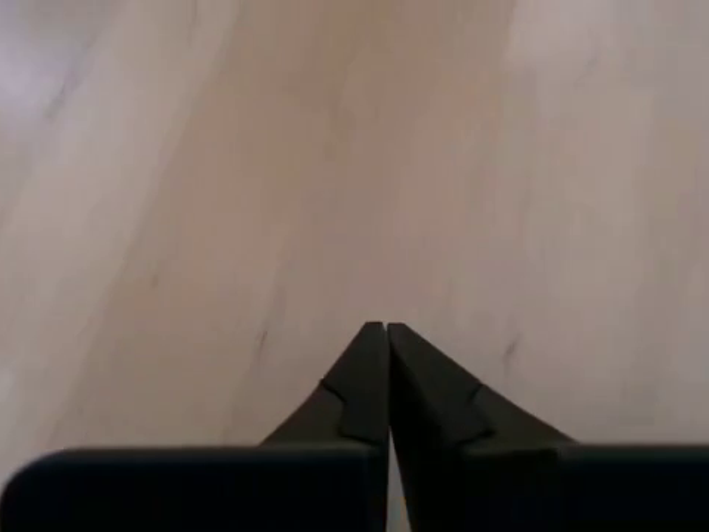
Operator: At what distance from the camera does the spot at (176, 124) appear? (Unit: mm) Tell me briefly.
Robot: The camera is separated from the spot at (176, 124) by 159 mm.
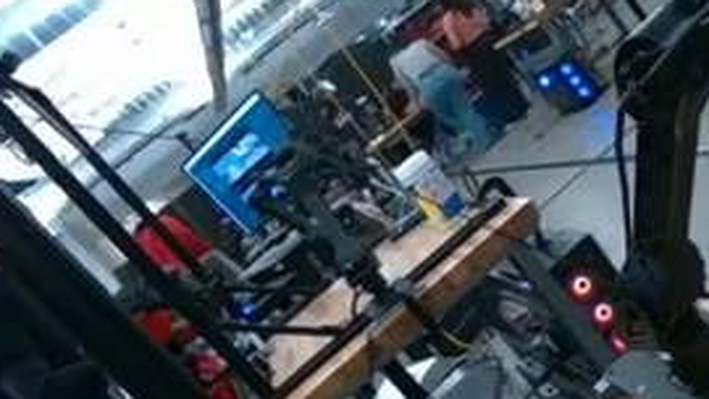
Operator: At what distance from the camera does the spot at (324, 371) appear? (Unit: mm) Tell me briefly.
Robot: The camera is separated from the spot at (324, 371) by 2041 mm.
